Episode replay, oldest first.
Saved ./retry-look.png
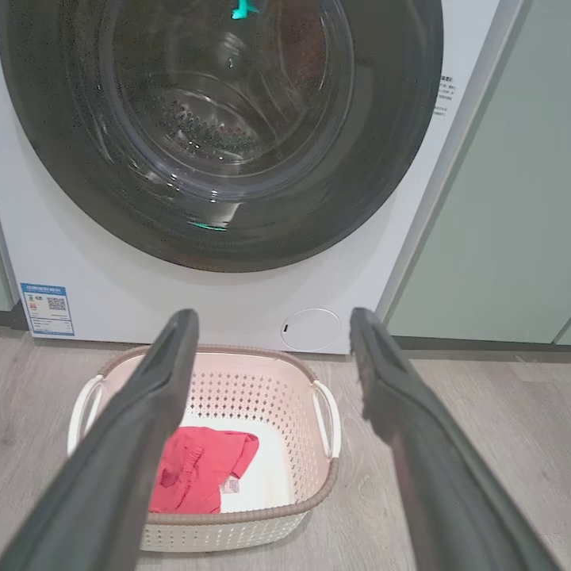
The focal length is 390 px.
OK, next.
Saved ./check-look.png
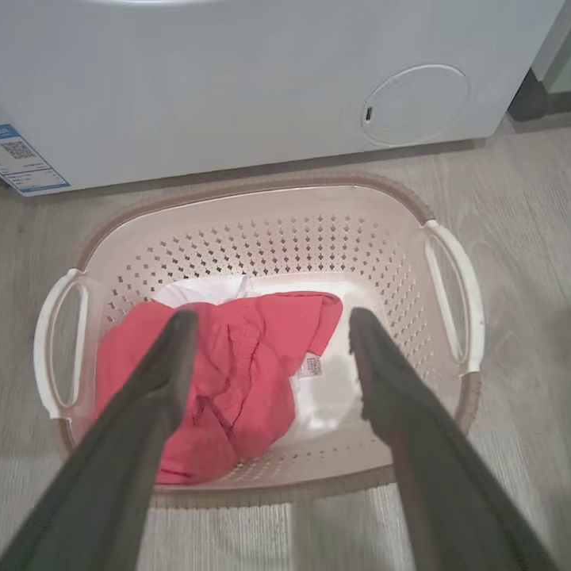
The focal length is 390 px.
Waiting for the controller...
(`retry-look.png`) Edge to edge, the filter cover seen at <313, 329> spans 0.108 m.
